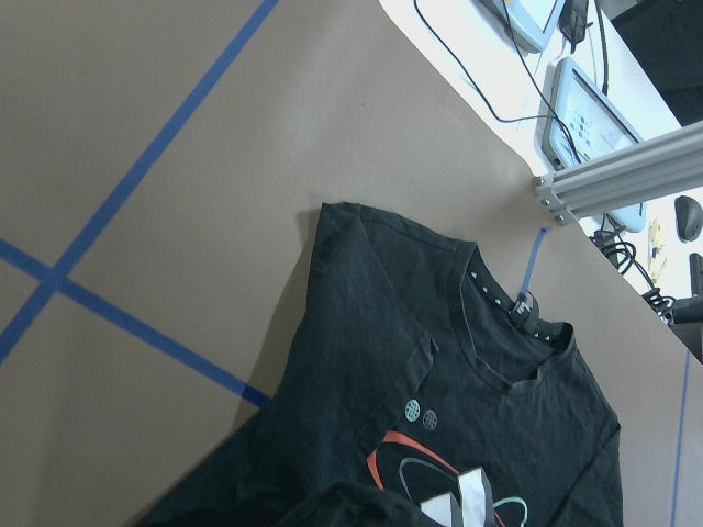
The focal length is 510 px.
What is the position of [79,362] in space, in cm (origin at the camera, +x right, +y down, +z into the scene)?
(-16.8, 5.9, 31.4)

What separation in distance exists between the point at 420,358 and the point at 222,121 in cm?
26.9

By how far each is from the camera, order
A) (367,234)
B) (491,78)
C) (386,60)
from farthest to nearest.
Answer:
(491,78) → (386,60) → (367,234)

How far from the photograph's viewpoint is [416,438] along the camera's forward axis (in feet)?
1.498

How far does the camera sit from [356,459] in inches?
16.32

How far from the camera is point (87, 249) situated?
328 millimetres

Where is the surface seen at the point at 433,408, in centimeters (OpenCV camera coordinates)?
(7.5, 13.2, 47.5)

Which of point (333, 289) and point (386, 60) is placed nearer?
point (333, 289)

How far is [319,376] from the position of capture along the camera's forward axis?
0.402 metres

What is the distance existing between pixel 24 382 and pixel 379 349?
26.1 cm

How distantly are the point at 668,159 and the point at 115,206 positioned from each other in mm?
514

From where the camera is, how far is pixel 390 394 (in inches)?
17.59

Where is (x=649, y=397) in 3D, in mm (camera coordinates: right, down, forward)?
(421, 186, 720)

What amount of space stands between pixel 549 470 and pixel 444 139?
14.89 inches

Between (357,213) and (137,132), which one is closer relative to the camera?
(137,132)

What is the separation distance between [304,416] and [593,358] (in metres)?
0.433

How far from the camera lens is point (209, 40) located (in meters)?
0.407

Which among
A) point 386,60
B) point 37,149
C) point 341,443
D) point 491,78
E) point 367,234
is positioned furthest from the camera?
point 491,78

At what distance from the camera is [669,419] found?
0.742m

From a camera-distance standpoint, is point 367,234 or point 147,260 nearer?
point 147,260

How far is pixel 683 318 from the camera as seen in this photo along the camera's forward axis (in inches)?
40.01

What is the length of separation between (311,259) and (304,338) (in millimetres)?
70

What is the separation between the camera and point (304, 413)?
1.285 feet
